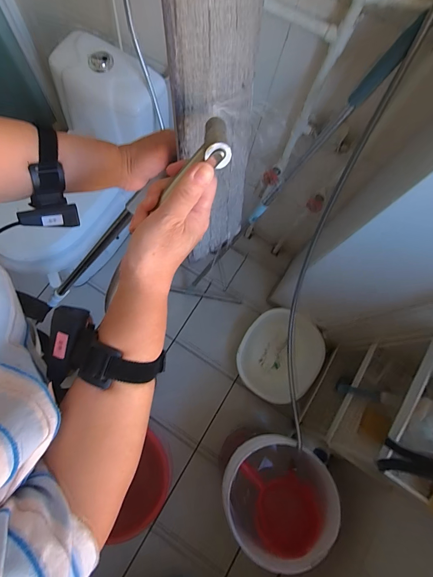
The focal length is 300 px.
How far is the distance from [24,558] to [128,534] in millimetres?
1019

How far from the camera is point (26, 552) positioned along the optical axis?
18.4cm

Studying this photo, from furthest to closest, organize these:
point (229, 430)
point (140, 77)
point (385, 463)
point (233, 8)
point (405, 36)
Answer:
point (229, 430)
point (140, 77)
point (385, 463)
point (405, 36)
point (233, 8)

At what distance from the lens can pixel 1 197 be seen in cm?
32.1

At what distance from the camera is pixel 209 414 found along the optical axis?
1.272 meters

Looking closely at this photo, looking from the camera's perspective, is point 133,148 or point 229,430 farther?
point 229,430

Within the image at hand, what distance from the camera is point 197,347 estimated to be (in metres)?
1.317

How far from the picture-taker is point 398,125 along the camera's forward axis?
676 millimetres

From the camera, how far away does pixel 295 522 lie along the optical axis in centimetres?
94.5

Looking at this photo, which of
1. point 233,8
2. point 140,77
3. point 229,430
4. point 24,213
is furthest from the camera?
point 229,430

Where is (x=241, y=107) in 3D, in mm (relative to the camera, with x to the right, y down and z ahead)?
(26, -210, 349)

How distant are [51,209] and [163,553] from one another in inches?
58.69

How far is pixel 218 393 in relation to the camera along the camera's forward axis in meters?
1.330

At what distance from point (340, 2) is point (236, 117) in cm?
42.5

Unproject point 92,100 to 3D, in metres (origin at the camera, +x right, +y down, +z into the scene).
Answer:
(-0.377, -0.564, 0.856)

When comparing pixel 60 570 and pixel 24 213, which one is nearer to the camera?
pixel 60 570

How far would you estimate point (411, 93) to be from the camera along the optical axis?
0.617 metres

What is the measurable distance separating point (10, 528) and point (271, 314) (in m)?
1.173

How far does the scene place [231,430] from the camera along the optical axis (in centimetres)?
132.8

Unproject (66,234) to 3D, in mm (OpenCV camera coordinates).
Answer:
(-459, -166, 870)

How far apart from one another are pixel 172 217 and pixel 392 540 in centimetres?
116.0

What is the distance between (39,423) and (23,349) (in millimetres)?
117

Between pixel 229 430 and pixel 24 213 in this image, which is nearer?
pixel 24 213
